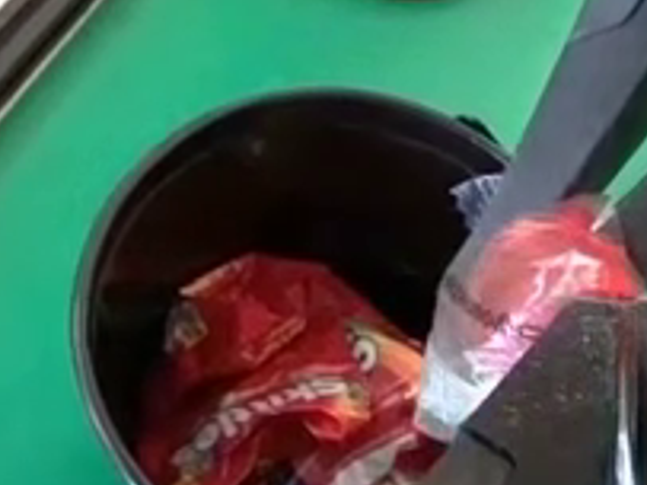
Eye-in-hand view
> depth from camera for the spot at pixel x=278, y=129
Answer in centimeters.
32.3 cm.
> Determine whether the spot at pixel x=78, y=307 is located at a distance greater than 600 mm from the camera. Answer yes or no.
No.
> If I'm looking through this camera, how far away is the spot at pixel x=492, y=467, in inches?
2.7 in.
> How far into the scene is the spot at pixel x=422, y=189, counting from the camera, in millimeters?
343 mm.
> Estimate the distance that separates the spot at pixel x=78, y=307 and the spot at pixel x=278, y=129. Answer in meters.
0.086 m.
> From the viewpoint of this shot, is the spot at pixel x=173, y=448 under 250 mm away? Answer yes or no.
No.
